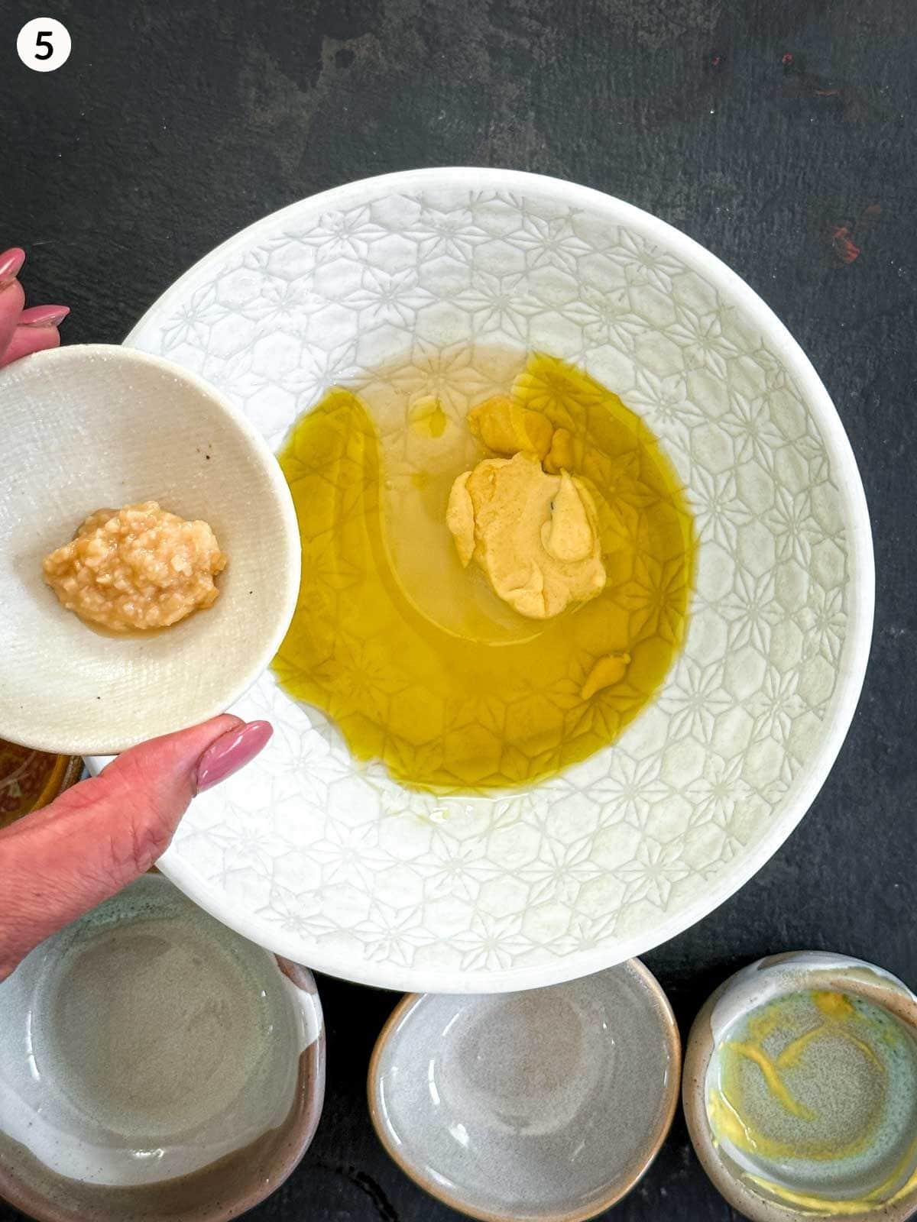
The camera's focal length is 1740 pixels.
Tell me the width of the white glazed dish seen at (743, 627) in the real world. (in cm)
About 20.6 cm.
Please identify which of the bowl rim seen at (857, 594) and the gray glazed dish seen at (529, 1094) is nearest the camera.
The bowl rim.
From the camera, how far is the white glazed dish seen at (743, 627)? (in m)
About 0.452 m.
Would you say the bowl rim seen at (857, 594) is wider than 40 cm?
No.
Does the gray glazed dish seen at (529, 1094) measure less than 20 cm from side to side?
Yes.
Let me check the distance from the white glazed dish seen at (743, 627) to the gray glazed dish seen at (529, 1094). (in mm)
About 153 mm.
